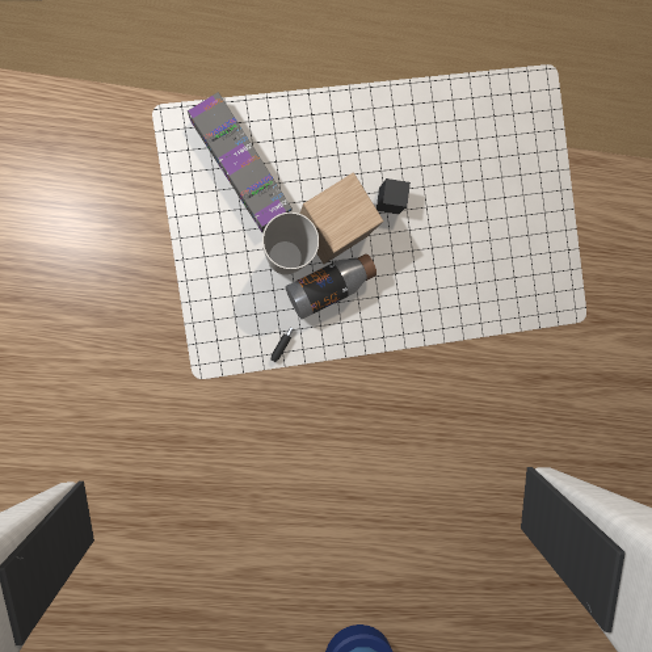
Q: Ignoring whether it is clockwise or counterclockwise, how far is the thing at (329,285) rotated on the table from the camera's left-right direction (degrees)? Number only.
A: 26
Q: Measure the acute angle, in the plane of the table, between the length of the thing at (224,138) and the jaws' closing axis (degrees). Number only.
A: 59
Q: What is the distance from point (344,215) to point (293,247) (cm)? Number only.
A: 8.9
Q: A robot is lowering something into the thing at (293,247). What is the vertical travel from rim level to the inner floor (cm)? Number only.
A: 8.9
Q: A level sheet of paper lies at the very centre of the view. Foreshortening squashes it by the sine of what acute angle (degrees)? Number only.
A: 80
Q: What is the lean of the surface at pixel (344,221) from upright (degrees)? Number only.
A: 90
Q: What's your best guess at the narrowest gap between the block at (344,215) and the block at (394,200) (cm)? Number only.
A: 2.8
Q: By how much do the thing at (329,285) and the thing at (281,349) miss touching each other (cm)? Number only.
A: 1.6
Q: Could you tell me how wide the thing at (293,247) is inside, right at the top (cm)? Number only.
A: 5.6
